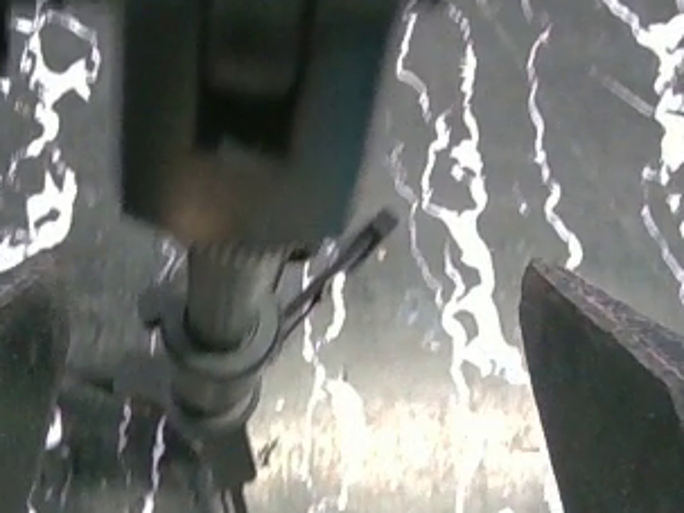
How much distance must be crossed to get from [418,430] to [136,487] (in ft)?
0.310

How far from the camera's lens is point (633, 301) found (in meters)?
0.331

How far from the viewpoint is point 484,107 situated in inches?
13.57

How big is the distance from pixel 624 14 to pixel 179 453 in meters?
0.249

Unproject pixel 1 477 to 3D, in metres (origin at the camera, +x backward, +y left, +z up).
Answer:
(-0.116, 0.044, -0.029)

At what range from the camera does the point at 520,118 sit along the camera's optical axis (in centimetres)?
34.5

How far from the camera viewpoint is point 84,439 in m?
0.288

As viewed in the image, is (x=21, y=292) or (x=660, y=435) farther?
(x=21, y=292)

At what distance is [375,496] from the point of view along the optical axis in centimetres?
29.8

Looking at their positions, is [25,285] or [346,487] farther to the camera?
[346,487]

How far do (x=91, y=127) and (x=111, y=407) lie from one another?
101mm

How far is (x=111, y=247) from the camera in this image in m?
0.307

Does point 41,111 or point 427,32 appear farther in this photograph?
point 427,32

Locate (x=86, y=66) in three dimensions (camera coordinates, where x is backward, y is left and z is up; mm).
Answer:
(-324, 96, 71)

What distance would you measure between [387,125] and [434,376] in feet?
0.314

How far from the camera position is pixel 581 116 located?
35.0 cm

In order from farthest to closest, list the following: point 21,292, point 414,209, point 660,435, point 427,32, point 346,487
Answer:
point 427,32 → point 414,209 → point 346,487 → point 21,292 → point 660,435

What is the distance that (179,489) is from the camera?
289 millimetres

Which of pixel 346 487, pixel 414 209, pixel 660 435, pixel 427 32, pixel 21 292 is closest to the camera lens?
pixel 660 435

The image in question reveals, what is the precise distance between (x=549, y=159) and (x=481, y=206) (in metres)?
0.035

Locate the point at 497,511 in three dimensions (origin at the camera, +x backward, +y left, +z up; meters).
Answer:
(-0.303, -0.051, -0.084)

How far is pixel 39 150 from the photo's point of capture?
0.313 metres

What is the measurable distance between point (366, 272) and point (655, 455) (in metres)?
0.224
